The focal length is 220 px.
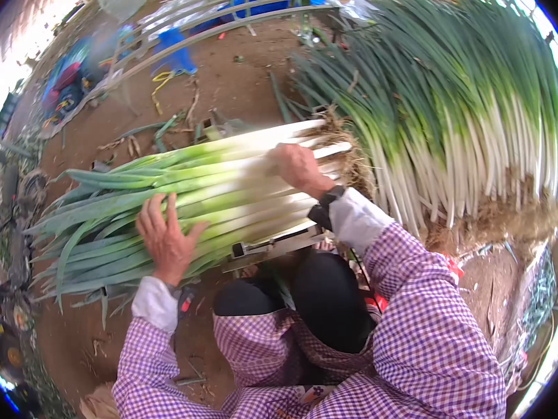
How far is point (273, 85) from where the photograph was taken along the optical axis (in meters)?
0.929

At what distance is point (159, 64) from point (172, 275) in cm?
123.7

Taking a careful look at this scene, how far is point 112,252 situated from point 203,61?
3.851ft

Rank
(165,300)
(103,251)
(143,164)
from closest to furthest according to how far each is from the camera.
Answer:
1. (165,300)
2. (103,251)
3. (143,164)

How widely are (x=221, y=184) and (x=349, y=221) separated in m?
0.269

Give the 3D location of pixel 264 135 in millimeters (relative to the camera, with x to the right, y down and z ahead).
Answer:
(-36, -183, 511)

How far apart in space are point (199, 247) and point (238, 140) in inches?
10.35

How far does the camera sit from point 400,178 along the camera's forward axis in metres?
0.673

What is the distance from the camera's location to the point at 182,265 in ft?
1.207

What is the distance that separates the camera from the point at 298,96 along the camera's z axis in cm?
89.2

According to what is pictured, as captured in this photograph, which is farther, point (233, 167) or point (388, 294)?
point (233, 167)

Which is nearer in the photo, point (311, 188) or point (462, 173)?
point (311, 188)

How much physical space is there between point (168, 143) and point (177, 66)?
0.531 m

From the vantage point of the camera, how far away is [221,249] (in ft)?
1.479

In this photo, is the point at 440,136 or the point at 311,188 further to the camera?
the point at 440,136

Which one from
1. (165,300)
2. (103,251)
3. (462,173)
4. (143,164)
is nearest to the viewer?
(165,300)

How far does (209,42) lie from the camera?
1.025m

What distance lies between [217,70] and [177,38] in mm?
329

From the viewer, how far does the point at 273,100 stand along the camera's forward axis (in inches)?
36.44

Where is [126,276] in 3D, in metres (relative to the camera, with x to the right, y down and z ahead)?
(-0.335, 0.151, 0.369)

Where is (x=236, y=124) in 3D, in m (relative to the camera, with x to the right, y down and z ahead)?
(-0.194, -0.386, 0.916)

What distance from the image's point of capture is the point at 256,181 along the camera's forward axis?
0.464 metres

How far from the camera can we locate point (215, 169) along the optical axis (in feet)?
1.406
